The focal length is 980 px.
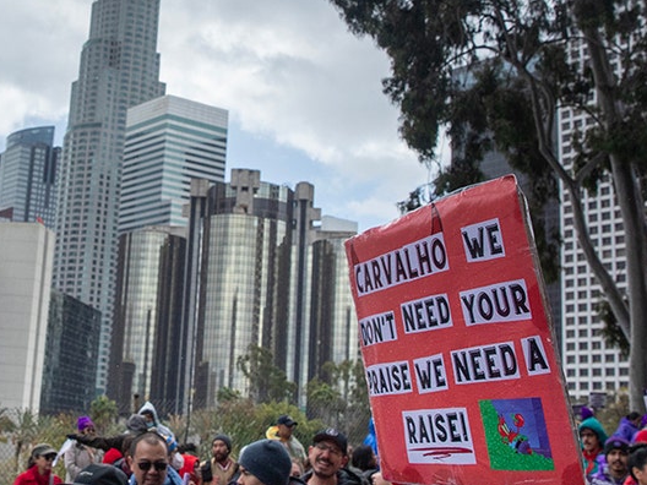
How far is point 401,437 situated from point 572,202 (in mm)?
16423

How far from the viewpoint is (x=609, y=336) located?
21.5 m

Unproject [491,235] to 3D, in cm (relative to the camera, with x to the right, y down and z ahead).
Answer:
(59, -2, 353)

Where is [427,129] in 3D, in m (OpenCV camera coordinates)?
(2.09, -2.32, 20.36)

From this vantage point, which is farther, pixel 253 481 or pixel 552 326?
pixel 253 481

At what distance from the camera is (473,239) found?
11.9 ft

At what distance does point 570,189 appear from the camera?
19542 millimetres

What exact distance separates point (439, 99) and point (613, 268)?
5770 cm

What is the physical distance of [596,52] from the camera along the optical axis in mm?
18992

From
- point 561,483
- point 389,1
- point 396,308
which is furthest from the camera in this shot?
point 389,1

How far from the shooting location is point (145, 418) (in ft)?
30.5

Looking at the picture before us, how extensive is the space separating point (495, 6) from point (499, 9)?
3.5 inches

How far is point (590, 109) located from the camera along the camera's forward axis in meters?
19.7

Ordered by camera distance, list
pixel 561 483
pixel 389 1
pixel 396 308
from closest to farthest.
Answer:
pixel 561 483
pixel 396 308
pixel 389 1

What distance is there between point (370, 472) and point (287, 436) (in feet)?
7.16

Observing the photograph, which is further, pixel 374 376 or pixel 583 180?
pixel 583 180

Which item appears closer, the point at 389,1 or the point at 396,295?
the point at 396,295

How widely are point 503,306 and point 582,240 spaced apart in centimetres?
1598

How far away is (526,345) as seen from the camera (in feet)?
11.1

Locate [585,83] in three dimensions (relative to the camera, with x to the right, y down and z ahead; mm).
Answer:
(5289, -3239, 20618)

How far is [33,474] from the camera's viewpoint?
797cm

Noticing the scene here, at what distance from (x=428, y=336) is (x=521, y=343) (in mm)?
514

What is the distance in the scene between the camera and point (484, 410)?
11.7 feet
